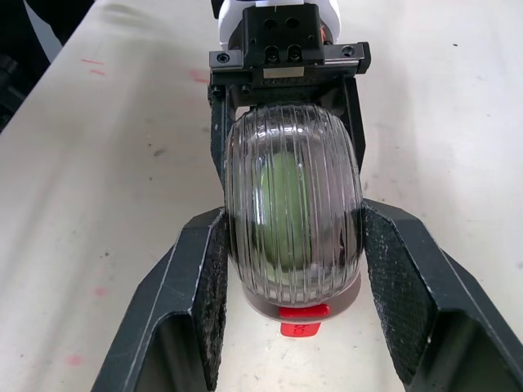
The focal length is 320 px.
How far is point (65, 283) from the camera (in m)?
0.186
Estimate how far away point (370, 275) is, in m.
0.089
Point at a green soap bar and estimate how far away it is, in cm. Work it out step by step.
Pixel: (282, 204)
Opposite edges: (283, 152), (283, 268)
Span in pixels = 268 - 152 = 116 px
Real span ≈ 3.2 cm
Depth = focal length * real span / span in pixels = 320 * 3.2 / 116 = 8.8 cm
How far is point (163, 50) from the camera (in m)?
0.273
